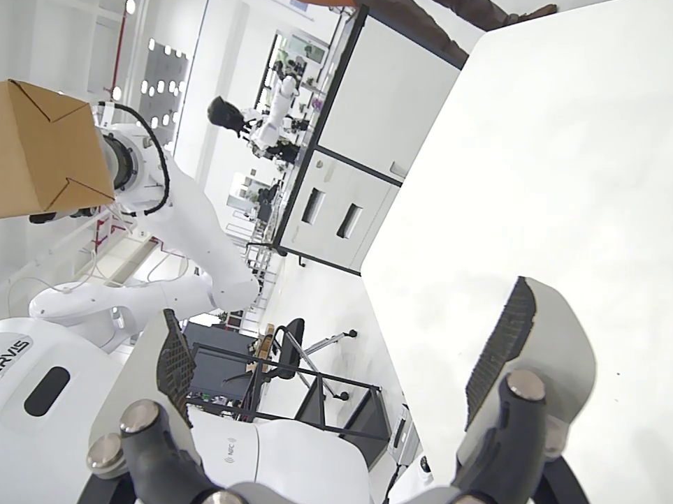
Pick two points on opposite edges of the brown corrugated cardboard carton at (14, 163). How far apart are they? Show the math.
Actual size ≈ 8.2 cm
Edges: (5, 81), (21, 215)
Apparent size = √((21 − 5)² + (215 − 81)²) = 135 px
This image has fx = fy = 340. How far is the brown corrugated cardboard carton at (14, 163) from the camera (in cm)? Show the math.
Distance from the camera = focal length × actual size / apparent size = 340 × 8.2 / 135 = 20.7 cm
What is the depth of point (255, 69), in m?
5.608
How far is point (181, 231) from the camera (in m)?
0.526
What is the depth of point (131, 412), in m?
0.075
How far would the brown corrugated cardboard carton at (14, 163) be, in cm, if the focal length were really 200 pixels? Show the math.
Distance from the camera = focal length × actual size / apparent size = 200 × 8.2 / 135 = 12.1 cm
